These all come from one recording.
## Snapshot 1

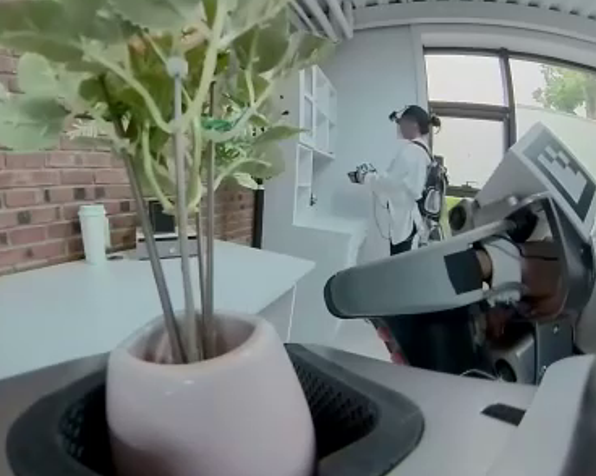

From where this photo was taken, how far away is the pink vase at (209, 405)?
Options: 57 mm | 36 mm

57 mm

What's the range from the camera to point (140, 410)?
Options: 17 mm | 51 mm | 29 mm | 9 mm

51 mm

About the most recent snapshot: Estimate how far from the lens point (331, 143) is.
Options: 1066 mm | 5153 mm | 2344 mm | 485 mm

2344 mm

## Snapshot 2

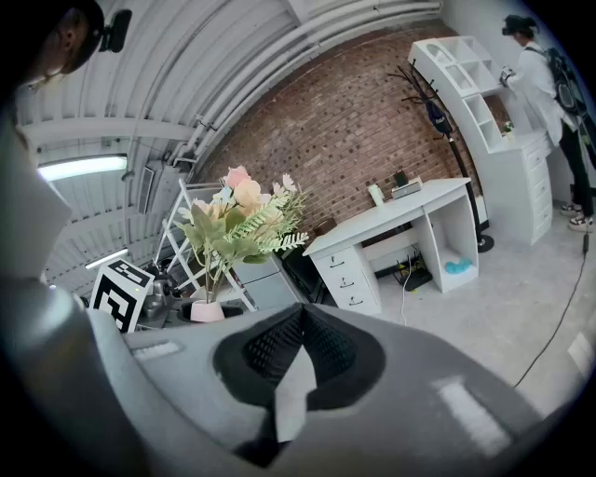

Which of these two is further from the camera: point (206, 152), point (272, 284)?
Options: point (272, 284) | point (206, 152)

point (206, 152)

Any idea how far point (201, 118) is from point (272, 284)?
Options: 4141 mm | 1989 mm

1989 mm

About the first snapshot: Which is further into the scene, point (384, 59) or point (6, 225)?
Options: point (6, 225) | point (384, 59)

point (384, 59)

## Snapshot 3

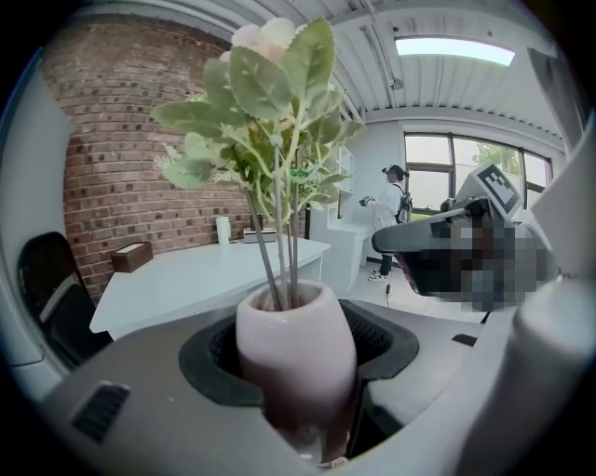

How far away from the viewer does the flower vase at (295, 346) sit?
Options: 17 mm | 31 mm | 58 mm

58 mm

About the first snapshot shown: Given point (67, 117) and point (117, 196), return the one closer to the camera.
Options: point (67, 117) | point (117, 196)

point (67, 117)

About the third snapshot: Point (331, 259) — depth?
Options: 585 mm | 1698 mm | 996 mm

1698 mm

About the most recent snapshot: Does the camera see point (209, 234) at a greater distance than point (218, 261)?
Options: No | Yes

Yes

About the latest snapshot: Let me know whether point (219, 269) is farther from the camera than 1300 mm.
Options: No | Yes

No

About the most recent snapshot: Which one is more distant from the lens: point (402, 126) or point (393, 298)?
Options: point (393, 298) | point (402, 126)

point (402, 126)

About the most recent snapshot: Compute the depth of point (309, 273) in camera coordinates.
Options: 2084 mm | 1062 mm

1062 mm

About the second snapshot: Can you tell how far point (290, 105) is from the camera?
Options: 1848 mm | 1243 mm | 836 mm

1243 mm

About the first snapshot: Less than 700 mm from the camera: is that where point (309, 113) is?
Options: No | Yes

No

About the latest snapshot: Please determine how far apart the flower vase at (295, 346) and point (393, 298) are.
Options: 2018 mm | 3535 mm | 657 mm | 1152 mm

2018 mm

